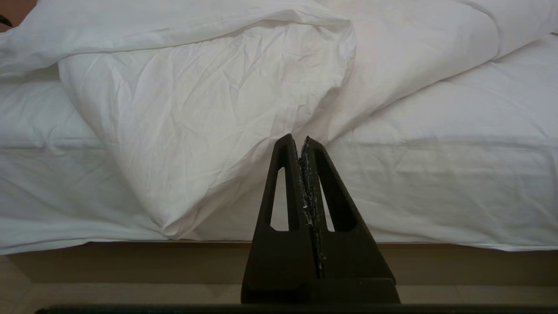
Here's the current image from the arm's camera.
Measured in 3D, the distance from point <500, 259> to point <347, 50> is 26.8 inches.
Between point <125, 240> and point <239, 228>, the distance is 9.0 inches.
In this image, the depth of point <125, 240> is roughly 21.4 inches.
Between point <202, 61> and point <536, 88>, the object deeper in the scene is point <536, 88>.
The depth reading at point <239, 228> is 20.1 inches.
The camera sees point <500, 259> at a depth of 27.2 inches.
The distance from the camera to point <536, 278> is 29.3 inches.
